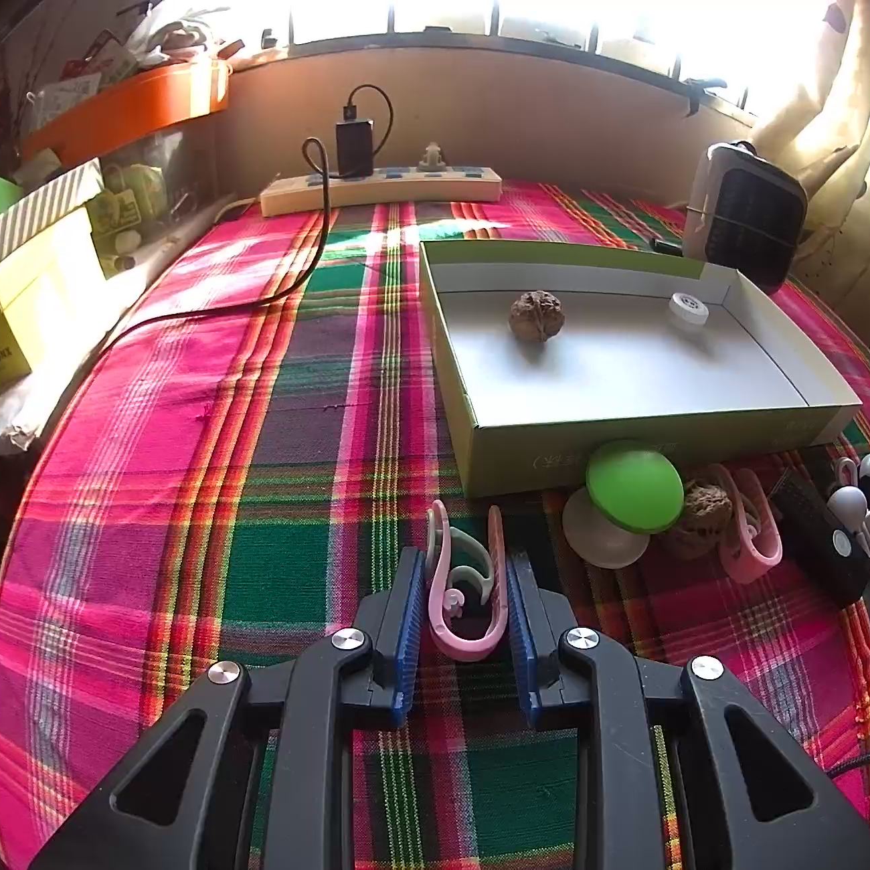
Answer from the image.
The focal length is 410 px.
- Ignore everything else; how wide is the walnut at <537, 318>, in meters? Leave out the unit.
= 0.027
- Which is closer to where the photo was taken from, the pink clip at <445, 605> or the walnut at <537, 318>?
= pink clip
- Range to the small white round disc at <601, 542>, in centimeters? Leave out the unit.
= 13.1
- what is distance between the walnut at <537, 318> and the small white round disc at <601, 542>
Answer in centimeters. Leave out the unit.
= 11.3
